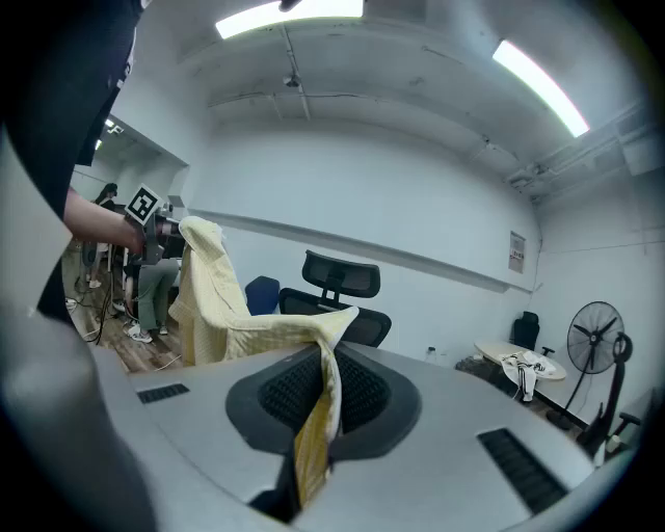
The spot at pixel (250, 222) lies at roughly 1.9 metres from the camera.
The range from the camera to the spot at pixel (435, 261) is 1.7 metres.
The spot at pixel (306, 240) sits 1.9 metres from the camera.
The Euclidean distance from the spot at pixel (250, 222) to the spot at pixel (306, 240) measures 0.8 metres.
The picture puts the spot at pixel (448, 363) at a depth of 1.7 metres.
